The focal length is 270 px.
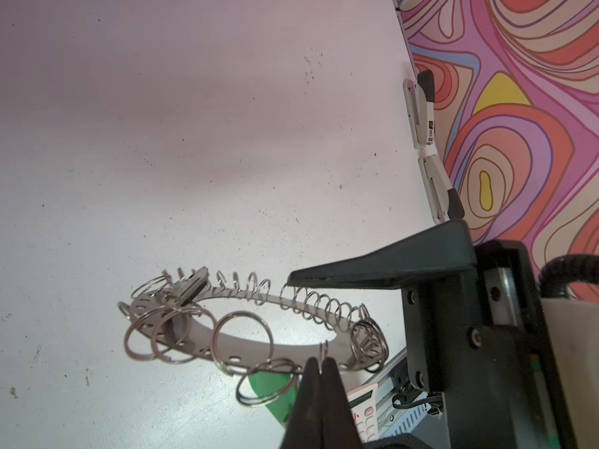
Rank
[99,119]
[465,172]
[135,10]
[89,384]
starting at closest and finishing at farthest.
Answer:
[89,384] < [99,119] < [135,10] < [465,172]

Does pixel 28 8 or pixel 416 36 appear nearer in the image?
pixel 28 8

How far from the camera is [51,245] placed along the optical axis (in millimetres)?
314

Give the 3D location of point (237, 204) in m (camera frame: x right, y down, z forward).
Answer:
(-0.090, -0.028, 0.409)

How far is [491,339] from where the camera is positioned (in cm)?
10.6

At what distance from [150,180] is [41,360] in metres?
0.21

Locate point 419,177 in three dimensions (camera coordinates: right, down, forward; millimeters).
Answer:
(276, -101, 595)

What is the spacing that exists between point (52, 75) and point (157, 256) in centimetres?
22.8

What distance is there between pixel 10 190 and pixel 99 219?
7.9 centimetres

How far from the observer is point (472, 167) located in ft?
2.12

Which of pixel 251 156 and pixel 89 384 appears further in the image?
pixel 251 156

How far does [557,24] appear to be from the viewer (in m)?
0.45

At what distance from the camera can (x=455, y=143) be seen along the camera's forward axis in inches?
26.20

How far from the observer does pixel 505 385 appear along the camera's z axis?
98mm

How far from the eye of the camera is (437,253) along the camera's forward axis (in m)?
0.11

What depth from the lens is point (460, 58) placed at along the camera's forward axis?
60.4 centimetres

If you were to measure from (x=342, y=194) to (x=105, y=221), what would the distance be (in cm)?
35.2

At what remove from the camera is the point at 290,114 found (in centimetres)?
46.7

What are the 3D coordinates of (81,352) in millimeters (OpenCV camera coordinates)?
(-239, 131, 314)

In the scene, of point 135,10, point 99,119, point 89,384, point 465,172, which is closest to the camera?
point 89,384

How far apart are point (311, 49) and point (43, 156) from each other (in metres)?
0.43

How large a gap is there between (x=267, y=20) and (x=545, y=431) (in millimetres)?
572
